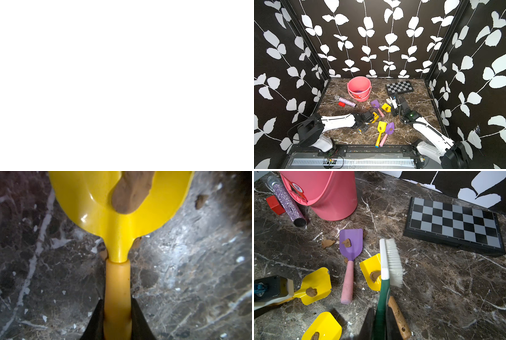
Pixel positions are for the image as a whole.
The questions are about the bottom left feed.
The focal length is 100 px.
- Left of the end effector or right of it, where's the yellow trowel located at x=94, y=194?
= left
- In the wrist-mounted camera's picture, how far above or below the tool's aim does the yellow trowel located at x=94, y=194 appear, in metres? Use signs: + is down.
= -0.085
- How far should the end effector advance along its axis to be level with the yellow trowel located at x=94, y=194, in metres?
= 0.009
